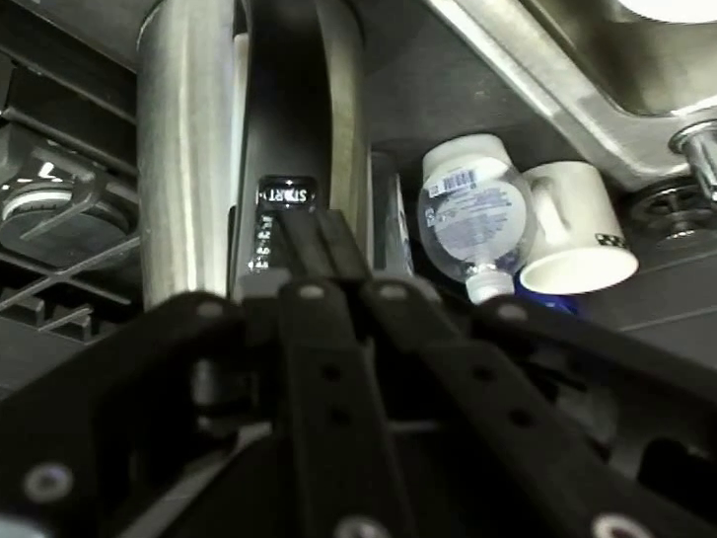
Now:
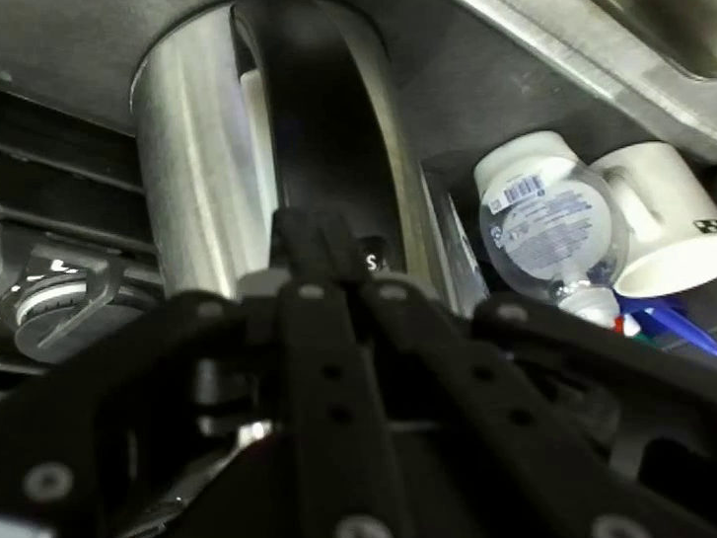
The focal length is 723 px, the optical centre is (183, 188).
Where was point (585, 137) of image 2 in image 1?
[523, 147]
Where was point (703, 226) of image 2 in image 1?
[602, 239]
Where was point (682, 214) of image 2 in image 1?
[588, 226]
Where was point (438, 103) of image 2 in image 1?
[402, 92]
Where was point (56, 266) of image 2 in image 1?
[46, 171]
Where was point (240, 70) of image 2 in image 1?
[235, 31]
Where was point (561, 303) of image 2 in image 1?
[468, 280]
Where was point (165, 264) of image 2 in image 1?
[143, 180]
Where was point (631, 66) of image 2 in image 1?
[569, 92]
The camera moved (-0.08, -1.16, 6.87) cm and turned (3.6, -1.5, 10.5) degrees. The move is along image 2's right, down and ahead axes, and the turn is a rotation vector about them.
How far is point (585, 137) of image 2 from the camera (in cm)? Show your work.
Match in image 1: (523, 147)
Lens distortion: small
With the camera's turn undone = (523, 147) rotated by (-3.6, 1.5, -10.5) degrees = (536, 128)
Disparity in x = 536 - 585 = -49 px
Pixels from centre = 536 - 183 = 353 px
Depth = (focal length * move right - pixels from centre * move ahead) / disparity = (723 * (-0.08) - 353 * 6.87) / (-49) = (-57.84 - 2425.11) / (-49) = -2482.95 / (-49) = 50.7 cm
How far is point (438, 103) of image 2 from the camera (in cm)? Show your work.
Match in image 1: (402, 92)
Lens distortion: small
With the camera's turn undone = (402, 92) rotated by (-3.6, 1.5, -10.5) degrees = (404, 97)
Disparity in x = 404 - 438 = -34 px
Pixels from centre = 404 - 183 = 221 px
Depth = (focal length * move right - pixels from centre * move ahead) / disparity = (723 * (-0.08) - 221 * 6.87) / (-34) = (-57.84 - 1518.27) / (-34) = -1576.11 / (-34) = 46.4 cm
